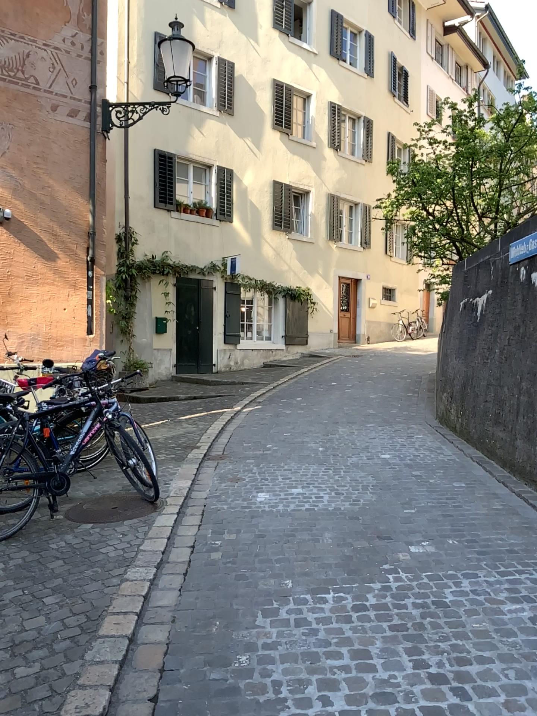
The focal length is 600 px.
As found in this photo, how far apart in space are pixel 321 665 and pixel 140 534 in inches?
71.9

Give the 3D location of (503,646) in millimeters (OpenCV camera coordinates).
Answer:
(1014, 1259, 2590)

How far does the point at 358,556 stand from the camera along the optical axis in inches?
141

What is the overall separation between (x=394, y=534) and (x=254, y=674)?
178 centimetres

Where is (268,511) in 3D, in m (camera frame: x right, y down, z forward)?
(-0.01, 1.15, 4.39)

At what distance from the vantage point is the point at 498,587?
10.3ft

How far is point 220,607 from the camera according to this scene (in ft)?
9.74

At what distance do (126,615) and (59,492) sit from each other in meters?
1.78

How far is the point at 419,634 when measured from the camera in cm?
268

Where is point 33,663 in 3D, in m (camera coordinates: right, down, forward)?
(-0.97, 1.26, 2.45)

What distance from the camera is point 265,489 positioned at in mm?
4938

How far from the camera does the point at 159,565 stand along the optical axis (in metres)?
3.47

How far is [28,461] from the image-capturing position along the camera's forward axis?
13.9ft

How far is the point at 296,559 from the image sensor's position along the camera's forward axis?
3543 mm

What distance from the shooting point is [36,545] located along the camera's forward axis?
384cm
